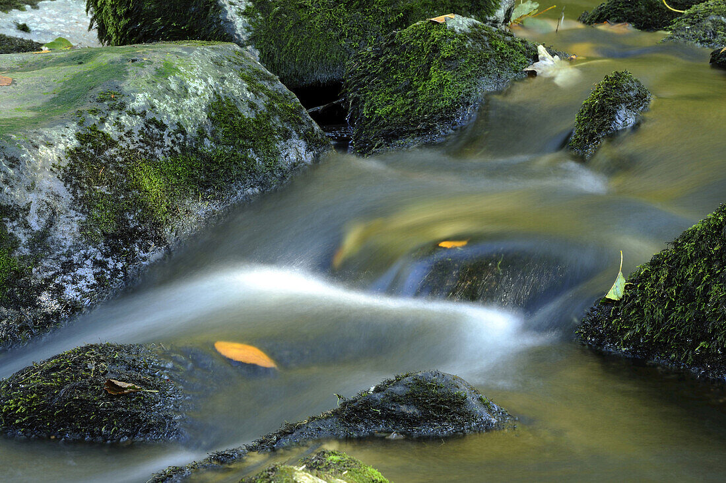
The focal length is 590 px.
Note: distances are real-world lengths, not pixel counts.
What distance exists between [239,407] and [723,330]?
2.25 m

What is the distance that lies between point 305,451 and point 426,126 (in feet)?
13.4

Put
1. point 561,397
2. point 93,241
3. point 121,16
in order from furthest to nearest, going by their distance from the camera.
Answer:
point 121,16
point 93,241
point 561,397

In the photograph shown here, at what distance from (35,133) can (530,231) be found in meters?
3.23

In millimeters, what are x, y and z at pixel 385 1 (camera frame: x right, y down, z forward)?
(252, -2656, 6527)

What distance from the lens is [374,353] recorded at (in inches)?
127

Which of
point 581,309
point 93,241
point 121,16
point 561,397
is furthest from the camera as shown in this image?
point 121,16

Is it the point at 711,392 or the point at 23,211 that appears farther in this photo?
the point at 23,211

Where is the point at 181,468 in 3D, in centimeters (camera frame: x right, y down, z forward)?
(-64, 80, 208)

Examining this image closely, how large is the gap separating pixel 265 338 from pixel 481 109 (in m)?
3.51

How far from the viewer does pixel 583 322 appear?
3.14m

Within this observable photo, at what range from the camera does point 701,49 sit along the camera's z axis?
23.4 feet

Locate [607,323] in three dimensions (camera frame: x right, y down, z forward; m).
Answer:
(1.26, 0.42, 3.05)

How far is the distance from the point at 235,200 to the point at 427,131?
2068 mm

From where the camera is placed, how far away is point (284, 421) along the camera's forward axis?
2.66m

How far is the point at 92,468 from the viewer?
8.03 feet

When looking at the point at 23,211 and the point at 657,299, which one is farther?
the point at 23,211

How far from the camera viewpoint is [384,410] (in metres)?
2.33

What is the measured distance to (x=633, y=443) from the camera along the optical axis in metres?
2.20

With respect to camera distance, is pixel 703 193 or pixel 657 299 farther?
pixel 703 193

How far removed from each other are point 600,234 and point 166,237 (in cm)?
293

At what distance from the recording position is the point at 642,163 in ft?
15.5

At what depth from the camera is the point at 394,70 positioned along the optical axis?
5.87 m
